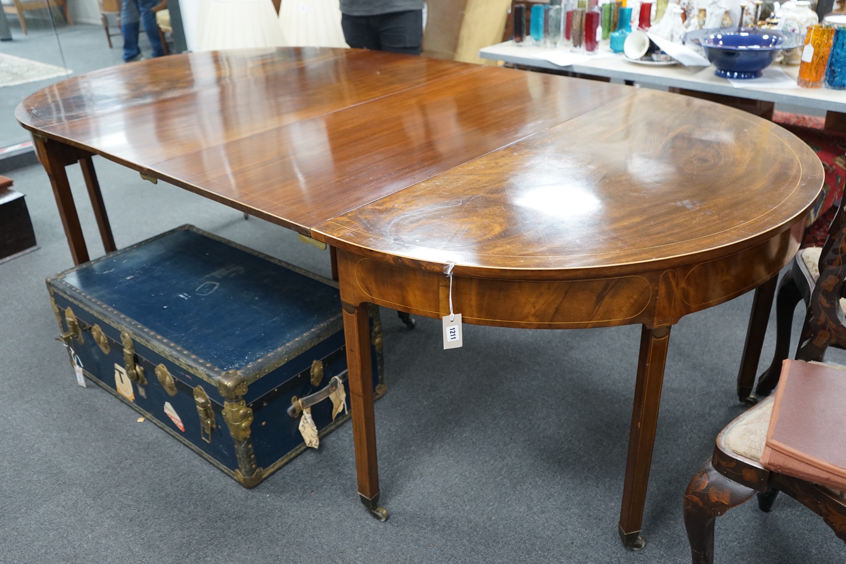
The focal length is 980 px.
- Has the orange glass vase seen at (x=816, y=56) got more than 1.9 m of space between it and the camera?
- Yes
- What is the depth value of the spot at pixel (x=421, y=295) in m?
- 2.16 m or so.
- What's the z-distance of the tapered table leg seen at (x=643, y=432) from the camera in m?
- The tapered table leg seen at (x=643, y=432) sits about 2.28 m away.
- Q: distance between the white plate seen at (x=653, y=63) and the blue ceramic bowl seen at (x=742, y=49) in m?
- Estimated: 0.44 m.
